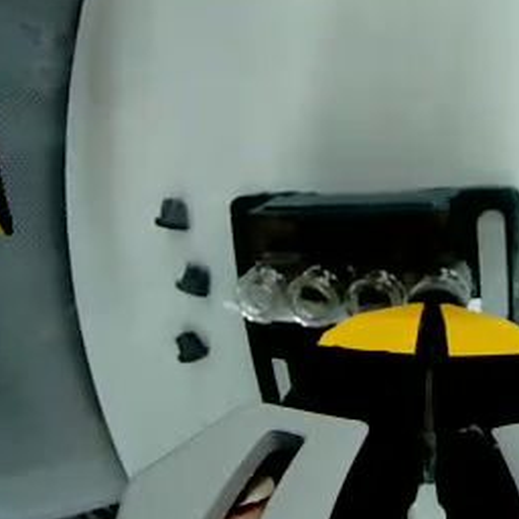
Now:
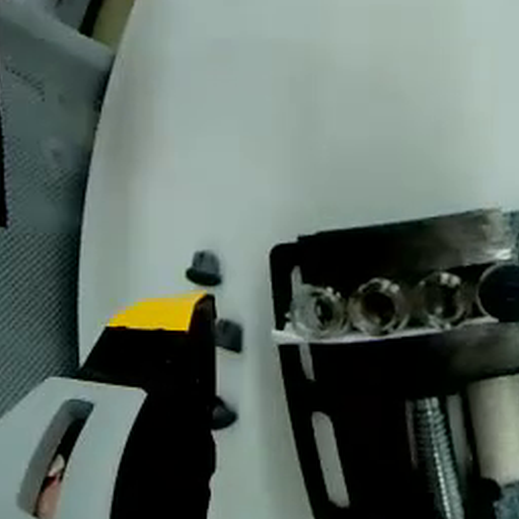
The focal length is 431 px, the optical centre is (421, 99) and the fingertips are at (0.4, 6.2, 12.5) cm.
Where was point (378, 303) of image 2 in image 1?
[313, 295]
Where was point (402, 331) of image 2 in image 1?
[334, 319]
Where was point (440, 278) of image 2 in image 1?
[378, 277]
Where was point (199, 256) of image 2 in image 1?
[168, 204]
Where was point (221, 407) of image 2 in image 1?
[194, 342]
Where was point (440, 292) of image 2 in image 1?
[375, 292]
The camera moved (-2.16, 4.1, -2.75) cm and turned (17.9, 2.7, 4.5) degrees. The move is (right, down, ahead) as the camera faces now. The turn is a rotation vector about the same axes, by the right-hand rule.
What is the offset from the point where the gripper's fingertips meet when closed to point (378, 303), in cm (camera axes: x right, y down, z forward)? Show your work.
Same point in image 1: (313, 295)
Lens distortion: significant, but it mostly cancels in the depth
With the camera's turn undone = (313, 295) rotated by (-17.9, -2.7, -4.5) degrees = (288, 509)
Shift in y = 509 - 303 = 206 px
Pixels from centre = 509 - 99 = 410 px
Depth = (focal length × move down - pixels from centre × move ahead) / shift = (431 × 4.1 - 410 × (-2.75)) / 206 = (1767.1 - (-1127.5)) / 206 = 2894.6 / 206 = 14.1 cm
Right of the camera ≈ -1.5 cm
Down from the camera ≈ 7.2 cm
Offset = (right, down, depth) - fingertips = (-1.5, 7.2, 14.1) - (0.4, 6.2, 12.5) = (-1.9, 1.0, 1.6) cm
Would the fingertips close on that exact spot? no
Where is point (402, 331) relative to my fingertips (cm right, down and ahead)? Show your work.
Same point in image 1: (334, 319)
Lens distortion: significant, but it mostly cancels in the depth
With the camera's turn undone = (334, 319) rotated by (-17.9, -2.7, -4.5) degrees = (315, 543)
Shift in y = 543 - 331 = 212 px
Pixels from centre = 543 - 99 = 444 px
Depth = (focal length × move down - pixels from centre × move ahead) / shift = (431 × 4.1 - 444 × (-2.75)) / 212 = (1767.1 - (-1221)) / 212 = 2988.1 / 212 = 14.1 cm
Right of the camera ≈ -0.7 cm
Down from the camera ≈ 8.4 cm
Offset = (right, down, depth) - fingertips = (-0.7, 8.4, 14.1) - (0.4, 6.2, 12.5) = (-1.1, 2.2, 1.6) cm
Would the fingertips close on that exact spot? no
